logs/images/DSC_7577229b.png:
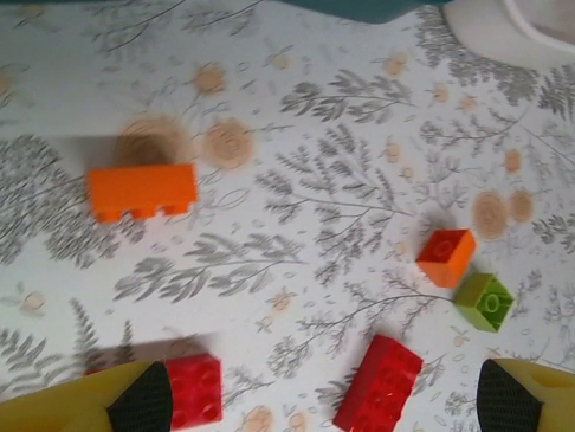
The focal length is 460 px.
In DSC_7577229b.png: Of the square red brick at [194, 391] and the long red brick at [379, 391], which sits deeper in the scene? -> The long red brick
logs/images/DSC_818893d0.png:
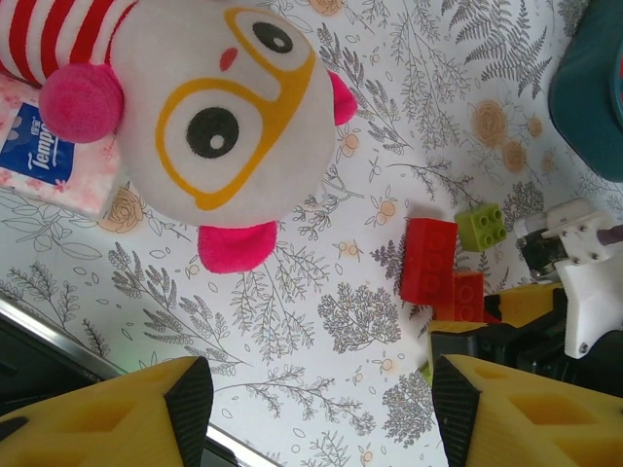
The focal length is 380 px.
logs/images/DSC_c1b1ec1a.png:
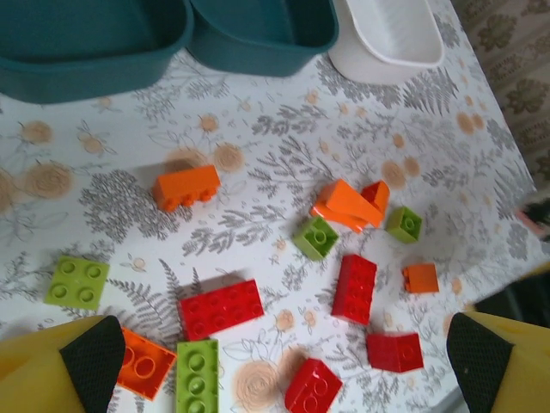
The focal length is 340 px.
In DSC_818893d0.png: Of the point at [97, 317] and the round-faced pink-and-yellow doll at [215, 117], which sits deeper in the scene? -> The point at [97, 317]
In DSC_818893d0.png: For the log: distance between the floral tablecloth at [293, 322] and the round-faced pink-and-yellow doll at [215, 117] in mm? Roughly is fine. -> 156 millimeters
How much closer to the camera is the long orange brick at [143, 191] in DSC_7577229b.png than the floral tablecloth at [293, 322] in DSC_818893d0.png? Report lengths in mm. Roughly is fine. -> 49 millimeters
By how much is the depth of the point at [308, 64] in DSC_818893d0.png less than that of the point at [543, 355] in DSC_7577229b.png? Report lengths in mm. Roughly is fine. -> 197 millimeters
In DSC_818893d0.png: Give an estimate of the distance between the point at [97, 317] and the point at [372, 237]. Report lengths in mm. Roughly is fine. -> 189 millimeters
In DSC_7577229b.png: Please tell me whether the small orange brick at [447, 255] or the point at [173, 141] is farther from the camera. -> The small orange brick at [447, 255]
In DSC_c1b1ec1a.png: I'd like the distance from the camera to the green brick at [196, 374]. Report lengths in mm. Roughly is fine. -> 250 millimeters
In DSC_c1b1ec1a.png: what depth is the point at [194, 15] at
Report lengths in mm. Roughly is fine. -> 277 millimeters
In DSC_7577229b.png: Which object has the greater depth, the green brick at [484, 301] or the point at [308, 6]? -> The green brick at [484, 301]
